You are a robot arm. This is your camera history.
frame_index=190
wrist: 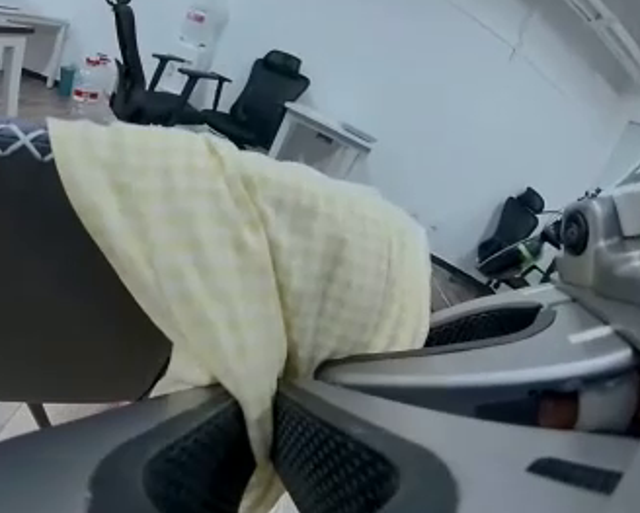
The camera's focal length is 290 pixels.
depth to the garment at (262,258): 0.10 metres
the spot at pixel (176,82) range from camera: 1.92 metres
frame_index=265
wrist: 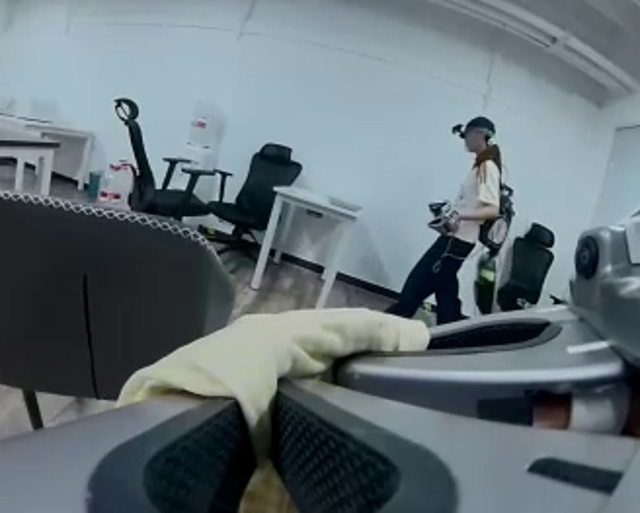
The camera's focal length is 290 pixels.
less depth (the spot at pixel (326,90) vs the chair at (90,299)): the chair at (90,299)
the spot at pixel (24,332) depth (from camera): 0.27 metres
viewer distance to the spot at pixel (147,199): 1.67 metres
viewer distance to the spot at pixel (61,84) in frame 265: 2.40 metres
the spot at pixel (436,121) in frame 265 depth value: 2.50 metres
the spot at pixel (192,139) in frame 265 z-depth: 2.44 metres
